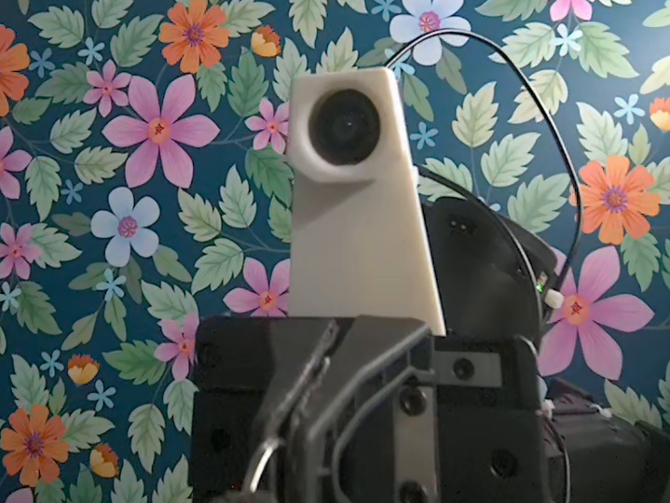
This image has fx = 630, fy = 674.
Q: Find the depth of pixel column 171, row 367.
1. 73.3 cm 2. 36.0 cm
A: 1
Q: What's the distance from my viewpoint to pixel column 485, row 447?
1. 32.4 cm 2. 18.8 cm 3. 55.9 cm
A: 2
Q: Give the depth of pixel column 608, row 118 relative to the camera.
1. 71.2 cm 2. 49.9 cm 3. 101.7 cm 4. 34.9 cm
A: 1
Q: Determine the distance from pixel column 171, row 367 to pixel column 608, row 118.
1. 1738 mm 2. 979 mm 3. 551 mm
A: 3
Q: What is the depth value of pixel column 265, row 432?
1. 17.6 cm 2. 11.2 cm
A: 2
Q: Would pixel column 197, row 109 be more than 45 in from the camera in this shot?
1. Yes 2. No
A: 2
